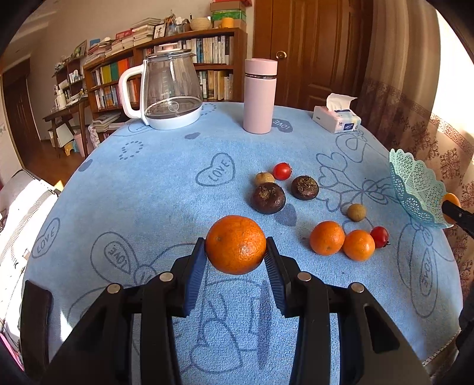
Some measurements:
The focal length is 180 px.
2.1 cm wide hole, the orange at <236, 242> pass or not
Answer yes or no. no
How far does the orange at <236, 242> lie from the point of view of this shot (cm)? 10.1
